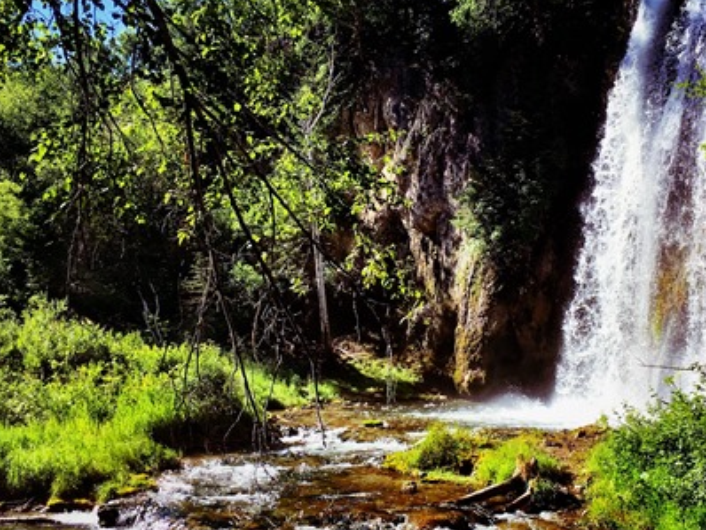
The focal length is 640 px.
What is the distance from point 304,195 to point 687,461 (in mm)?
5420

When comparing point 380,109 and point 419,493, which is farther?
point 380,109

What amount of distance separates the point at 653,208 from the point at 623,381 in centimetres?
459

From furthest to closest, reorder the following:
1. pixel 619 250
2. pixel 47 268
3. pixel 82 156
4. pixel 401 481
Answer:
1. pixel 47 268
2. pixel 619 250
3. pixel 401 481
4. pixel 82 156

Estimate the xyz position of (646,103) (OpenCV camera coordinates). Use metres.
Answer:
(8.64, -4.75, 17.92)

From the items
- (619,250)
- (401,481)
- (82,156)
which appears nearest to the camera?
(82,156)

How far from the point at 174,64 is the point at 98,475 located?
8.42 meters

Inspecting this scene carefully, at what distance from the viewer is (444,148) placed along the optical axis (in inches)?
854

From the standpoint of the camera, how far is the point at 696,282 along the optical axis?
14.1m

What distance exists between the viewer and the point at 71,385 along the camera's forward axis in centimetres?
1247

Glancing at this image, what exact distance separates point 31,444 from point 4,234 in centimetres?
1300

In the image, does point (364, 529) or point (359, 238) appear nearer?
point (359, 238)

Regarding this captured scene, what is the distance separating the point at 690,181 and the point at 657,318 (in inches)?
137

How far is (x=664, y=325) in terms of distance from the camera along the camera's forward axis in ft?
48.5

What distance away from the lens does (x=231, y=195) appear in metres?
2.32

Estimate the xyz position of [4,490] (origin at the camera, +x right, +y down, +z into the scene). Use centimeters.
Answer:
(-468, 303, 910)

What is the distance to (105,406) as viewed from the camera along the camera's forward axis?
11781 mm

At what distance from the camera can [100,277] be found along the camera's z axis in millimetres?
21133

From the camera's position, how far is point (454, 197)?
825 inches

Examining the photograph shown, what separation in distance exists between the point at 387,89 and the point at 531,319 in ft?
35.1

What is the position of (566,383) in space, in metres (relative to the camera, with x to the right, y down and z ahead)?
(5.96, 3.29, 17.38)

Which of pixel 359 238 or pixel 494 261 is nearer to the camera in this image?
pixel 359 238

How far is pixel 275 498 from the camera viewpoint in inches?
344
